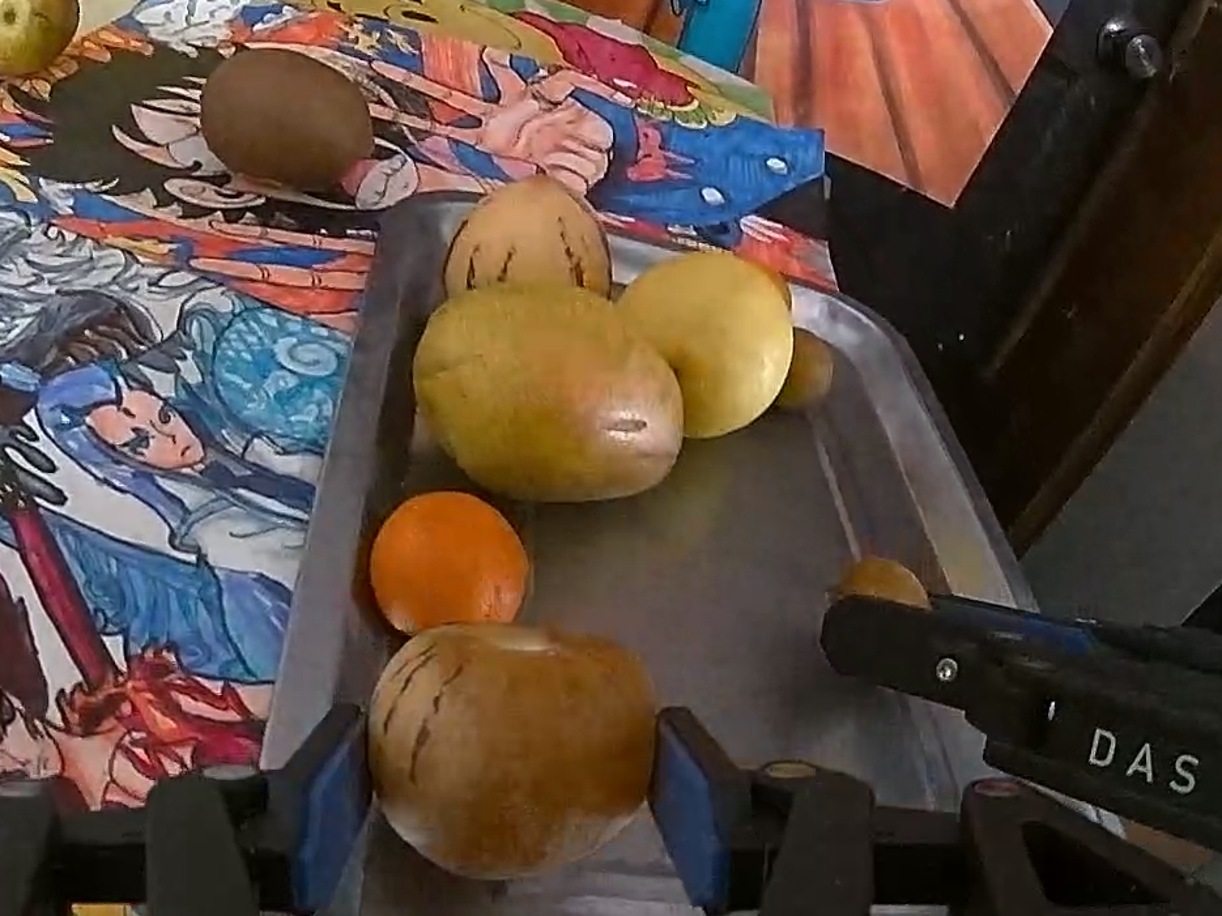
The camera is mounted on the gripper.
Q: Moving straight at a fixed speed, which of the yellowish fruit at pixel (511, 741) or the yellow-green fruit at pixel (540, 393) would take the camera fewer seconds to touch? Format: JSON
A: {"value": "the yellowish fruit"}
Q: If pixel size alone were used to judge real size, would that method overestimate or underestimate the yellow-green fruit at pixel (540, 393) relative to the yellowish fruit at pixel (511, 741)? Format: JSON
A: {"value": "underestimate"}
